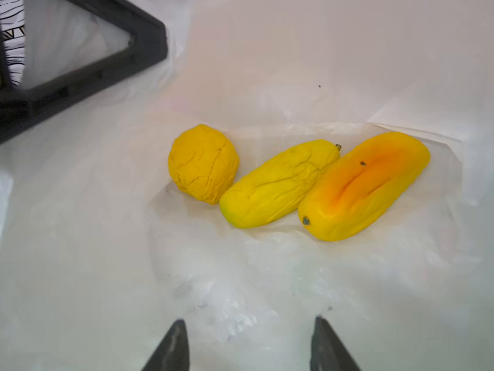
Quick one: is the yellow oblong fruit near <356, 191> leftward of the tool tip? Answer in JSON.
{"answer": false}
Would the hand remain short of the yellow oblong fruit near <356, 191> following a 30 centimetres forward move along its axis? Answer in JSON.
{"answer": false}
